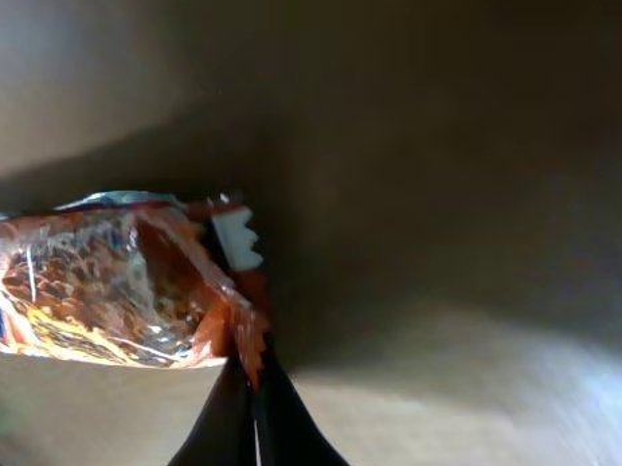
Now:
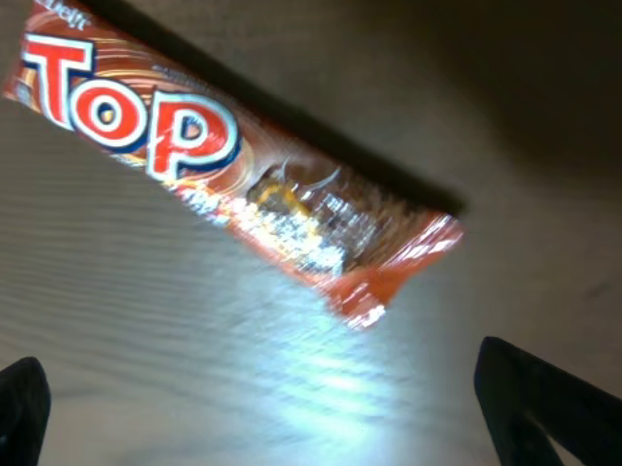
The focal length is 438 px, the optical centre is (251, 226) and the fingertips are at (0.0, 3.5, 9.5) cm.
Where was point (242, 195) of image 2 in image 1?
[34, 336]
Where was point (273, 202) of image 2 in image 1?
[52, 329]
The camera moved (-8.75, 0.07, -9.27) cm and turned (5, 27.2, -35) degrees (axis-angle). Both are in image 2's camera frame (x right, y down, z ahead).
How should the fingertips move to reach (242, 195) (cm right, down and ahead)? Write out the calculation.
Same point in image 1: (34, 336)
Lens distortion: small
Corrected for the turn = (34, 336) rotated by (-5, -27.2, 35) degrees = (-398, 132)
Parallax in x = -398 - 242 = -640 px
Pixels from centre = -398 - 251 = -649 px
Depth = (focal length · move right - pixels from centre · move ahead) / parallax = (438 · (-8.75) - (-649) · (-9.27)) / (-640) = (-3832.5 - 6016.23) / (-640) = -9848.73 / (-640) = 15.4 cm
Right of the camera = (x - centre x) · depth / focal length = (242 - 251) · 15.4 / 438 = -0.3 cm
Down from the camera = (y - centre y) · depth / focal length = (195 - 226) · 15.4 / 438 = -1.1 cm
From the fingertips = (right, down, depth) - fingertips = (-0.3, -1.1, 15.4) - (0.0, 3.5, 9.5) = (-0.3, -4.6, 5.9) cm
Between the fingers? no
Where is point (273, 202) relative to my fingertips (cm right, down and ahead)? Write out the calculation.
Same point in image 1: (52, 329)
Lens distortion: small
Corrected for the turn = (52, 329) rotated by (-5, -27.2, 35) degrees = (-353, 142)
Parallax in x = -353 - 273 = -626 px
Pixels from centre = -353 - 251 = -604 px
Depth = (focal length · move right - pixels from centre · move ahead) / parallax = (438 · (-8.75) - (-604) · (-9.27)) / (-626) = (-3832.5 - 5599.08) / (-626) = -9431.58 / (-626) = 15.1 cm
Right of the camera = (x - centre x) · depth / focal length = (273 - 251) · 15.1 / 438 = 0.8 cm
Down from the camera = (y - centre y) · depth / focal length = (202 - 226) · 15.1 / 438 = -0.8 cm
From the fingertips = (right, down, depth) - fingertips = (0.8, -0.8, 15.1) - (0.0, 3.5, 9.5) = (0.8, -4.3, 5.6) cm
Between the fingers? no
